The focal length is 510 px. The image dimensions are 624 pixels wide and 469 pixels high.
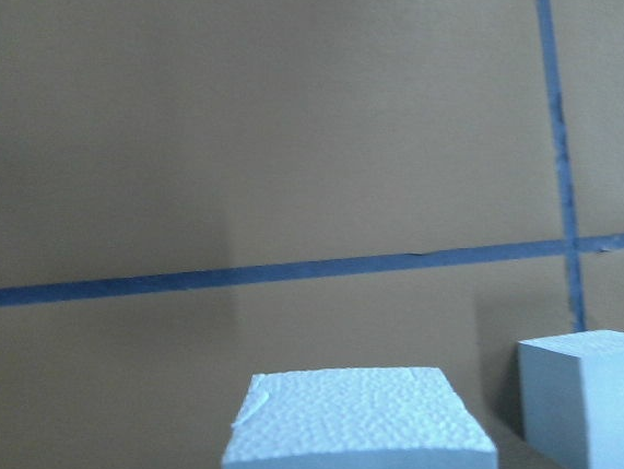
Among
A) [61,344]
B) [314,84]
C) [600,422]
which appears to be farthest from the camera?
[314,84]

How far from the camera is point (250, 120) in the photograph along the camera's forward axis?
0.294m

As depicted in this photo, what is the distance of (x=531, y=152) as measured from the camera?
0.317 meters

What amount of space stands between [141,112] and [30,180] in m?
0.070

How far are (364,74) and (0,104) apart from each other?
204 mm

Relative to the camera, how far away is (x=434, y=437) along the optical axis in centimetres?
12.2

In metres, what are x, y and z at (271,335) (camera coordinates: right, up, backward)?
(-0.023, -0.057, -0.287)

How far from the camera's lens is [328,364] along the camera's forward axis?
0.290m

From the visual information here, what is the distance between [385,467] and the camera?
0.118 m

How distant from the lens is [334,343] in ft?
0.958

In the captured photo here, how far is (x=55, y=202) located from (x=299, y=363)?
0.160 metres

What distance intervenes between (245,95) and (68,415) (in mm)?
199

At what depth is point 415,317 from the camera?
0.983ft

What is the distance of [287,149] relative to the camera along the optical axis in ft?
0.971

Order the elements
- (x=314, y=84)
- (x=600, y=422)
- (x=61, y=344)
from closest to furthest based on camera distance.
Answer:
(x=600, y=422), (x=61, y=344), (x=314, y=84)

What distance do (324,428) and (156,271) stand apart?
178 millimetres

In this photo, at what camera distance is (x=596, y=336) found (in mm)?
299

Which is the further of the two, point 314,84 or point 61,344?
point 314,84

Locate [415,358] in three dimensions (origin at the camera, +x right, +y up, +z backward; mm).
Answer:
(61, -72, -298)

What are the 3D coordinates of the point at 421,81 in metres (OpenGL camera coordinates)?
(0.067, 0.094, -0.310)

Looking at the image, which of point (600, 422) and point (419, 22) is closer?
point (600, 422)

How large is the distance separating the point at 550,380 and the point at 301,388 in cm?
18.5

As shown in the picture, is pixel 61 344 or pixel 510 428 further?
pixel 510 428
